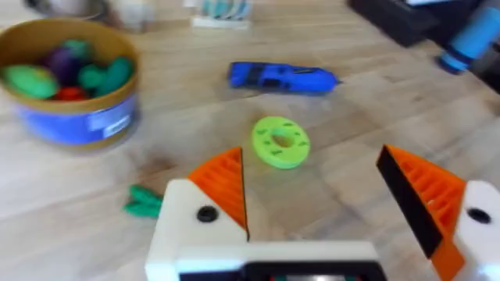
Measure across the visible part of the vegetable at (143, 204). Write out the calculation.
True span ~ 3.2 cm
Edge pixels: (139, 215), (149, 188)
Span in the image = sqrt((149 - 139)**2 + (215 - 188)**2) = 29 px
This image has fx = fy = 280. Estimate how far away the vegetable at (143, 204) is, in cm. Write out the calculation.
Distance from the camera = focal length * true span / span in the image = 280 * 3.2 / 29 = 30.9 cm
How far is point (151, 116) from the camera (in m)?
0.409
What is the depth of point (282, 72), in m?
0.493
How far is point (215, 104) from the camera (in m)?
0.462
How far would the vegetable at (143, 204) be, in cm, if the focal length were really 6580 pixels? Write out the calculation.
Distance from the camera = focal length * true span / span in the image = 6580 * 3.2 / 29 = 726.1 cm
